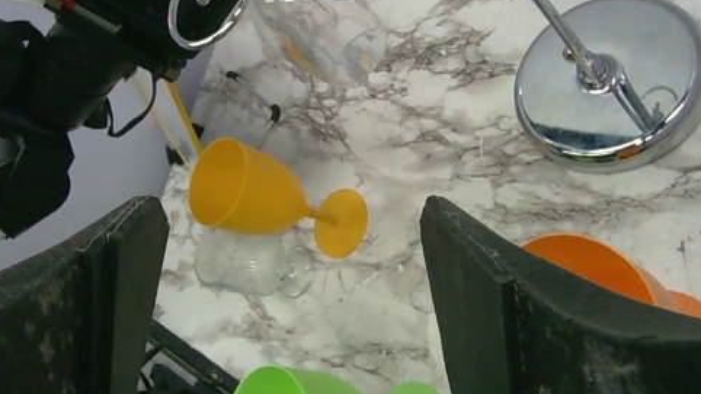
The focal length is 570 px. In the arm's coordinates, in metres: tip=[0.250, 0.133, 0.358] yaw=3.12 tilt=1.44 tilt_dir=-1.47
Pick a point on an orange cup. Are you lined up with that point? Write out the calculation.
Orange cup: pixel (594, 260)
Going straight down, the gripper lands at: (675, 354)
Offset right in the image ~ 0.011 m (measured parallel to the ground, though from here the point appears left of the landing spot)
Offset up in the image ~ 0.026 m
Image right, in the arm's axes = (cos(yaw), sin(yaw)) = (cos(3.12), sin(3.12)) = (-1.000, 0.022)
Image up, in the arm's axes = (-sin(yaw), cos(yaw)) = (-0.022, -1.000)
Move = offset right * image right + offset up * image up = 0.011 * (-1.000, 0.022) + 0.026 * (-0.022, -1.000) = (-0.012, -0.026) m
New position = tip + move = (0.250, 0.133) + (-0.012, -0.026) = (0.238, 0.107) m
Length of the move = sqrt((-0.012)**2 + (-0.026)**2) = 0.029 m
Lined up (within 0.02 m)? 0.029 >= 0.02, so no
